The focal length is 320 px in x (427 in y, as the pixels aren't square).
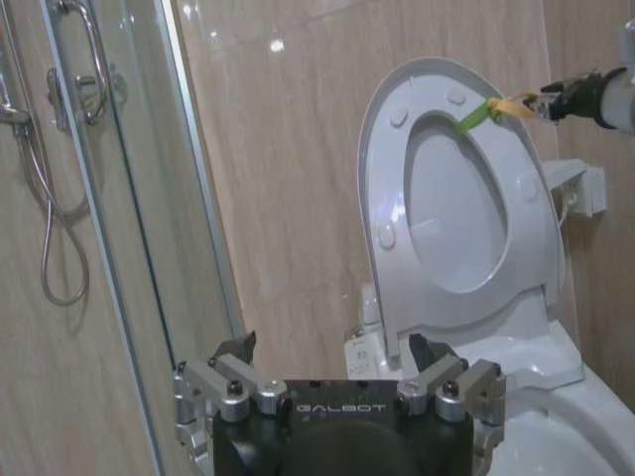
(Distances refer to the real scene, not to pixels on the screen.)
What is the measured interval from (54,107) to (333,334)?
99.3cm

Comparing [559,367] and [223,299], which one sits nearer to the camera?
[559,367]

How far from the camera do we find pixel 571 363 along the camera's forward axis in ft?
1.889

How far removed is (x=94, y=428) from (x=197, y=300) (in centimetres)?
59.9

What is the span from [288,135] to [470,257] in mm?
585

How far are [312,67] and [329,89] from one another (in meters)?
0.074

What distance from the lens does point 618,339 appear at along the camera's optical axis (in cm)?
90.9

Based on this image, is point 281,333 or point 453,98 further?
point 281,333

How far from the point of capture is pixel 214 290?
94.5 cm

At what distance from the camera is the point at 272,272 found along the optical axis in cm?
100.8

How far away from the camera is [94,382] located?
104.6cm

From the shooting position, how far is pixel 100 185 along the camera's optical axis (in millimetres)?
548

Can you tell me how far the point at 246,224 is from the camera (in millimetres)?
1007

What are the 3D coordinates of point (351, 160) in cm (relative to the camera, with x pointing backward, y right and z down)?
(-99.2, 9.9, -18.6)

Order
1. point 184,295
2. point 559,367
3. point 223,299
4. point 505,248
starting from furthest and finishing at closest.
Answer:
point 223,299 → point 184,295 → point 505,248 → point 559,367

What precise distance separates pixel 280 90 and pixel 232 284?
47.3 cm

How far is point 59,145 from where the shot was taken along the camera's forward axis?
100.9 cm

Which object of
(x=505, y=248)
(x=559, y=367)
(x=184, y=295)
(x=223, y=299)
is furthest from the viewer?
(x=223, y=299)

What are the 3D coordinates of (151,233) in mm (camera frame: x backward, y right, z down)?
(-624, -326, -10)

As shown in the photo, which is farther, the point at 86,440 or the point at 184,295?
the point at 86,440

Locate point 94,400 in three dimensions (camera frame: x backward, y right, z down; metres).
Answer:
(-1.048, -0.734, 0.392)

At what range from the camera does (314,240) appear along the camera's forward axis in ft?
3.285

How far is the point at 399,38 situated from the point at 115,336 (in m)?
1.146
